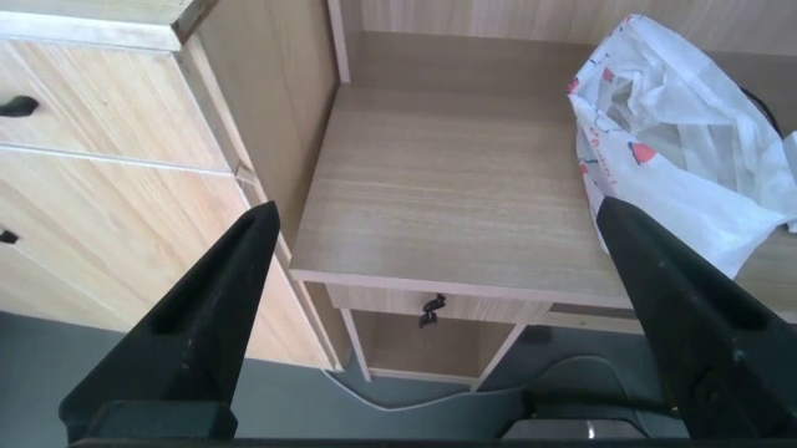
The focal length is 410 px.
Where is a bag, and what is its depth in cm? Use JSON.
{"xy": [674, 137], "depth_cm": 53.8}
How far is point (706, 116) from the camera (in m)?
0.512
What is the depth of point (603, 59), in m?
0.486
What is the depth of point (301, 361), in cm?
94.8
